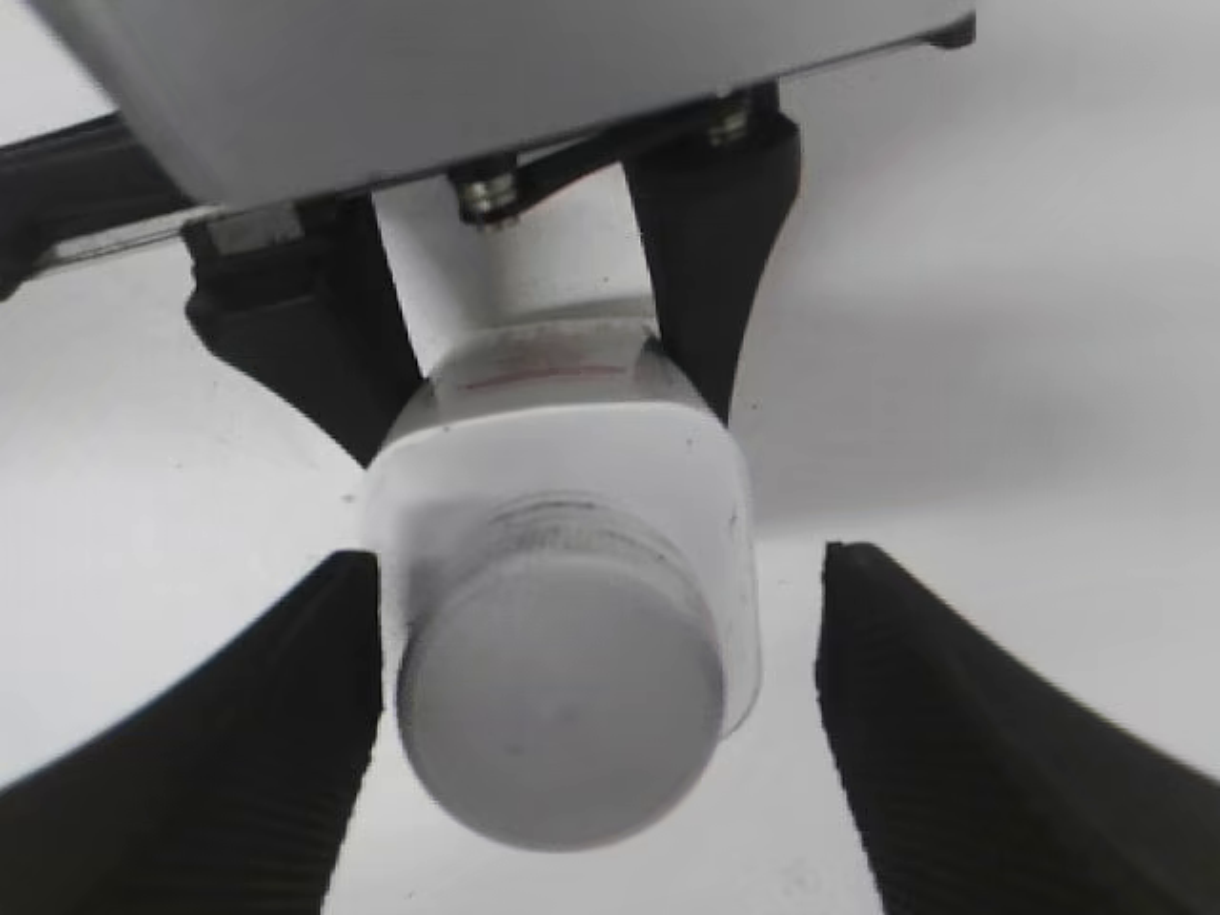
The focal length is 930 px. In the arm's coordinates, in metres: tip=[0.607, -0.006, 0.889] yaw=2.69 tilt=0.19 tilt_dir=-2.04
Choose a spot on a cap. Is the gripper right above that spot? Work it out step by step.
Cap: pixel (565, 717)
Going straight down, the gripper lands at: (605, 618)
Error right in the picture ≈ -0.005 m
Error up in the picture ≈ -0.005 m
Picture right, in the arm's axes = (cos(yaw), sin(yaw)) = (cos(2.69), sin(2.69)) = (-0.900, 0.436)
Picture up, in the arm's axes = (-sin(yaw), cos(yaw)) = (-0.436, -0.900)
Move = error right × picture right + error up × picture up = -0.005 × (-0.900, 0.436) + (-0.005) × (-0.436, -0.900) = (0.007, 0.002) m
Goal = tip + move = (0.607, -0.006) + (0.007, 0.002) = (0.614, -0.004) m
Length of the move = √(0.007² + 0.002²) = 0.007 m
Lined up (within 0.02 m)? 0.007 < 0.02, so yes
